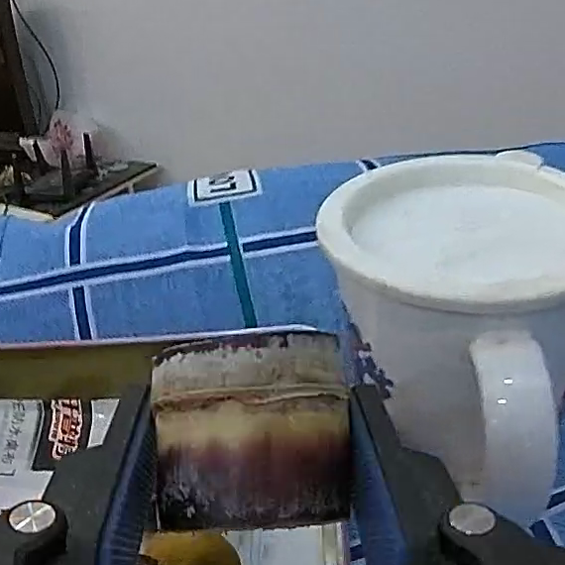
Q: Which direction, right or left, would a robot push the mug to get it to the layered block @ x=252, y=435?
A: Left.
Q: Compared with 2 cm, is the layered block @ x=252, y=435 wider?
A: Yes.
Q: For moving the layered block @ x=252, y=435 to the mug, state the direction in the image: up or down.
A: Up.
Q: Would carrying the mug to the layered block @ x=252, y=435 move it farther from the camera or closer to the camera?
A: Closer.
